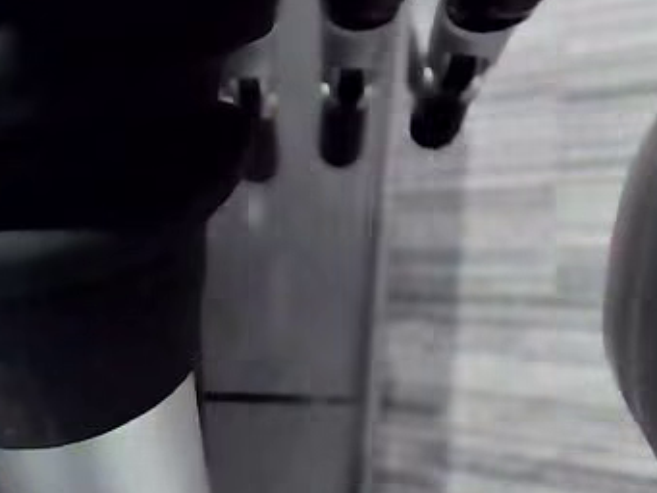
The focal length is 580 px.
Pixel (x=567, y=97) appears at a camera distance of 59.3cm.
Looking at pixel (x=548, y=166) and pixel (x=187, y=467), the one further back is pixel (x=548, y=166).
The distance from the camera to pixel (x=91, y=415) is 7.2cm.
